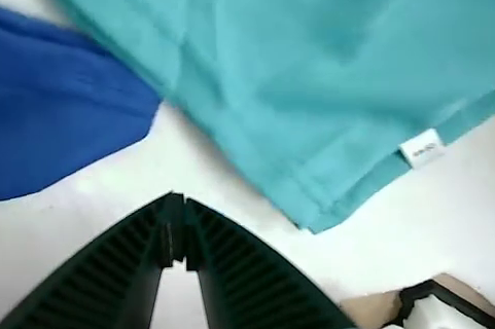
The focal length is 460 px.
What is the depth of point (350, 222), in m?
0.208
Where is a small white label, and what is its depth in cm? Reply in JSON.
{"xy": [424, 148], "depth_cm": 18.5}
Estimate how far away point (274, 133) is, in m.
0.178
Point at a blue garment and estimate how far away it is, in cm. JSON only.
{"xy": [0, 101], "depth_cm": 16.1}
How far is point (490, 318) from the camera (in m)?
0.248
